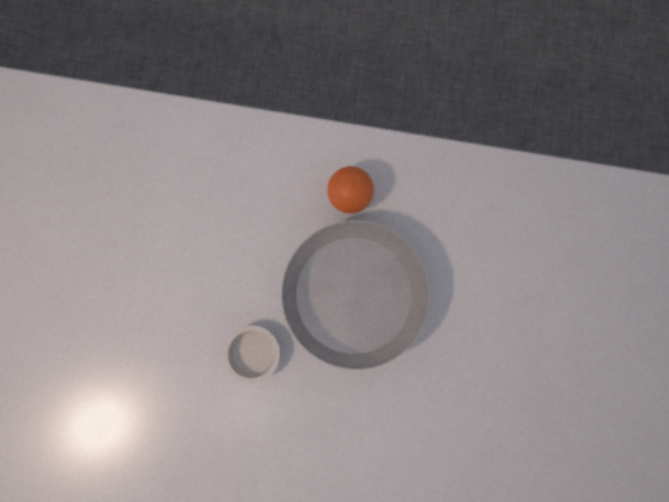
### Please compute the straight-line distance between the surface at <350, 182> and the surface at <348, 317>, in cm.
12.3

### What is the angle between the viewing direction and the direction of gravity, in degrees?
7

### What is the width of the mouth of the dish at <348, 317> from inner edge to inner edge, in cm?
12.6

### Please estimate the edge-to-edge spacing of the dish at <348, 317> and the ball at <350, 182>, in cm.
1.0

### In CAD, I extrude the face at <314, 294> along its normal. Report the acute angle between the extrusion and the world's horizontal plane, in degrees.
90

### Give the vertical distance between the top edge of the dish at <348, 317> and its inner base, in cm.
3.2

